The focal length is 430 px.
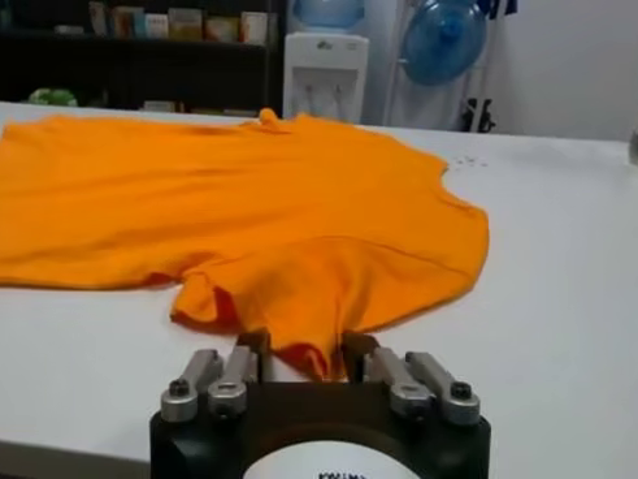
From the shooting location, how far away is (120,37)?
5.941 feet

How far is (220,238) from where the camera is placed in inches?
12.10

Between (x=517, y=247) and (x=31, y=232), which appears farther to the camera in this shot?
(x=517, y=247)

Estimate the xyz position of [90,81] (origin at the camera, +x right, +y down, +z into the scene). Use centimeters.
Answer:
(-109.5, -75.5, 194.3)

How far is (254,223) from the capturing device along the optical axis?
0.328 m

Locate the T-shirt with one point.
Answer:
[229, 207]

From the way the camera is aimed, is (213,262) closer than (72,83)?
Yes

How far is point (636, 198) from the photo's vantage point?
43.0cm

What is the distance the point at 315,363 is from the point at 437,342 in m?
0.065

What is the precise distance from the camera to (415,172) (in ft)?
1.450

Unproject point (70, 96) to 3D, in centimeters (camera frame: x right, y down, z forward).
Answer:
(-107.7, -61.7, 175.5)

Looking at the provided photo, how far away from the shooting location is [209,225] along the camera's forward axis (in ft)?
1.030

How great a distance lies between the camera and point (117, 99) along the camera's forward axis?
197.0cm

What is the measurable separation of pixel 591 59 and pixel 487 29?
64.6 centimetres

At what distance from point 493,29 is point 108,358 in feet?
5.583

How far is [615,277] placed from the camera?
0.296 m

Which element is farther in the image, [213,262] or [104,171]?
[104,171]

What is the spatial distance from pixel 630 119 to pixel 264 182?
2091mm
